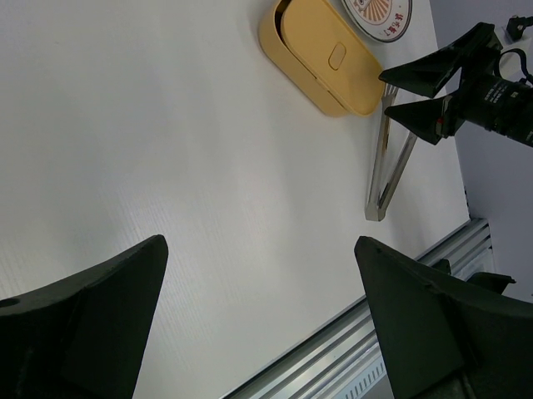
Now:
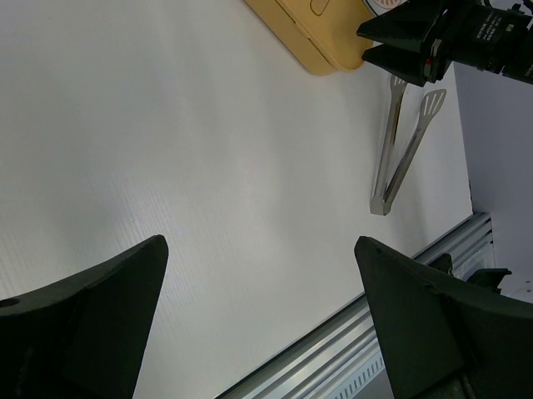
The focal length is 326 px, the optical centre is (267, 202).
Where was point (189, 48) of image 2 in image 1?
[186, 67]
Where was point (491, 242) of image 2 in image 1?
[490, 247]
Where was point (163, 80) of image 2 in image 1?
[162, 96]
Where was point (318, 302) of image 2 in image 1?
[316, 307]
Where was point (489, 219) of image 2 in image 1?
[486, 225]
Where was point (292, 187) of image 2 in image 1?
[287, 195]
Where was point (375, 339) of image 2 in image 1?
[375, 344]
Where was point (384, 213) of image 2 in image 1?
[379, 219]
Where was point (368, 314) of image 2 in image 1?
[368, 318]
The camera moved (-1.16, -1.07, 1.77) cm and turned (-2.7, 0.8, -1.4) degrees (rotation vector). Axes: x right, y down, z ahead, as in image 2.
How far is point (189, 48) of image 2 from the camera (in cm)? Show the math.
In image 1: (186, 67)
Lens distortion: small
Corrected for the turn = (186, 67) rotated by (2.7, -0.8, 1.4) degrees = (183, 46)
Parallax in x = 183 - 189 = -6 px, too small to triangulate
Depth ≈ 35.4 cm
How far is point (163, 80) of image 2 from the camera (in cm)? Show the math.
In image 1: (162, 96)
Lens distortion: small
Corrected for the turn = (162, 96) rotated by (2.7, -0.8, 1.4) degrees = (158, 76)
Parallax in x = 158 - 163 = -5 px, too small to triangulate
Depth ≈ 34.0 cm
